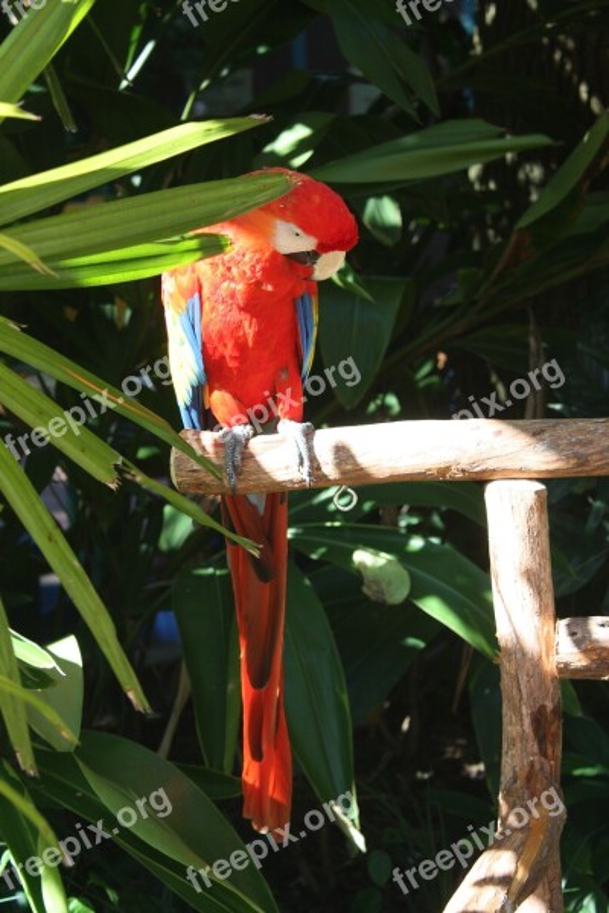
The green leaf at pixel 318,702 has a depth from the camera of 2.14 m.
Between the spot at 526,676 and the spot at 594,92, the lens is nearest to the spot at 526,676.
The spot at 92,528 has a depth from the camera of 2.63 m.
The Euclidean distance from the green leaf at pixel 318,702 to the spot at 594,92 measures 1.17 m.
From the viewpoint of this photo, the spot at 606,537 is 2.53 m away.
